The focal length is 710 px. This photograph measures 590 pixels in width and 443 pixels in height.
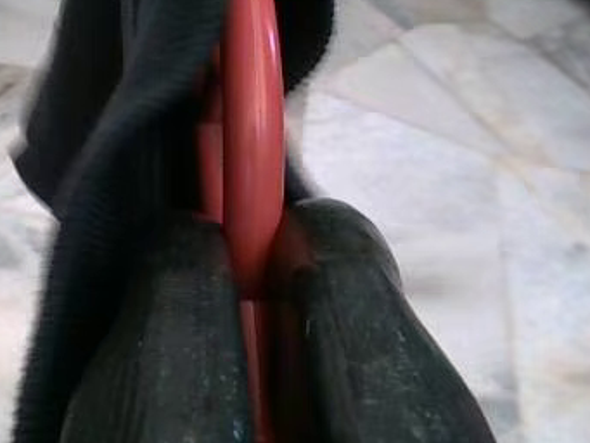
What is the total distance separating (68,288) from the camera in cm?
7.8

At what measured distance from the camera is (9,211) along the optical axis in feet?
3.216

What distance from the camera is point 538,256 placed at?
112.9 centimetres

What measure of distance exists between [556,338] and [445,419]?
1.053 metres

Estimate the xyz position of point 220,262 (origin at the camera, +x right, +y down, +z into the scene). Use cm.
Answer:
(-0.8, 0.4, 7.6)

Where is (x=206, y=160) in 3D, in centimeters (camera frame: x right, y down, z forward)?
(-1.2, -0.8, 9.5)

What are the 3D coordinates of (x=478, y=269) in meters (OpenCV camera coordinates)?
(0.266, 0.069, 1.090)

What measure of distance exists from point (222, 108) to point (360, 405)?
43mm

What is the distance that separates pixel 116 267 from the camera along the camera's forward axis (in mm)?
80

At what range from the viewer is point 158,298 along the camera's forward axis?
0.067 meters

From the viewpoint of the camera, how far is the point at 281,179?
0.293ft

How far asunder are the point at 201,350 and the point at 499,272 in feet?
3.540

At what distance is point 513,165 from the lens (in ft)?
4.080

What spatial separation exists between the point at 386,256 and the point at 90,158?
1.42 inches

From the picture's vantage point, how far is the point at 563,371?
39.94 inches

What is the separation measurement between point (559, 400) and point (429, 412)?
1006 mm

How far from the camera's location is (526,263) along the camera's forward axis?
1.117 meters

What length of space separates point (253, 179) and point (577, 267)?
1.131 meters
